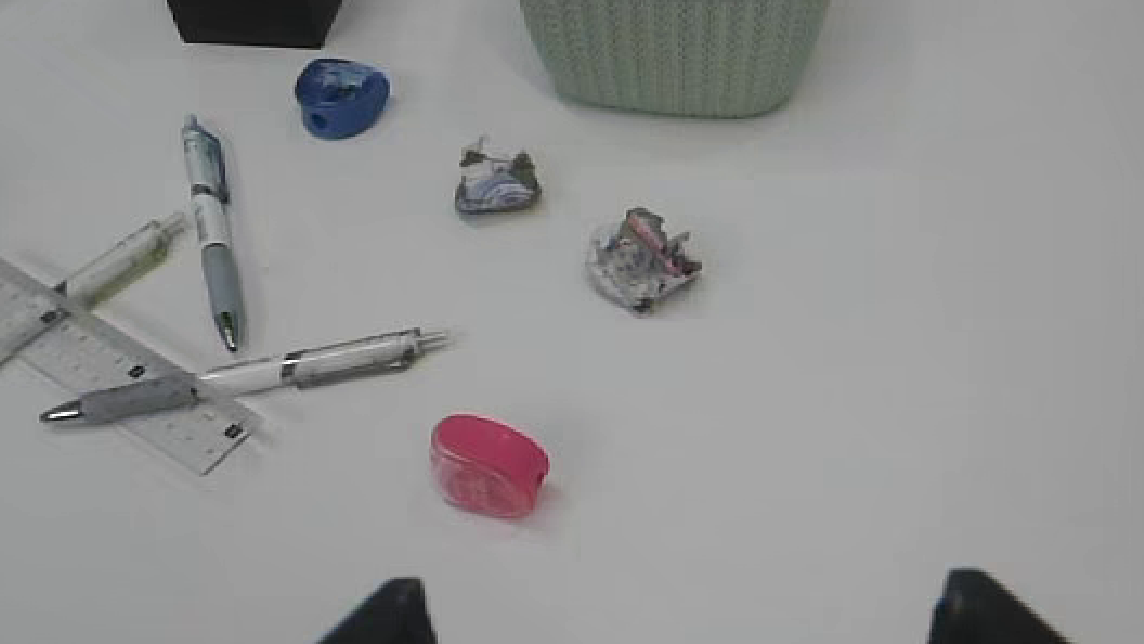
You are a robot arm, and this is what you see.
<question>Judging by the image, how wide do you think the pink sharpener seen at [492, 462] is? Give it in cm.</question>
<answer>I'd put it at 4.0 cm.</answer>
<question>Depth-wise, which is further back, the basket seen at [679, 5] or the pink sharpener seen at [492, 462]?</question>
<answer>The basket is the more distant one.</answer>
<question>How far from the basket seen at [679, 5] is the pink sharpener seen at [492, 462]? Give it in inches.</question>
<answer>I'd say 9.4 in.</answer>
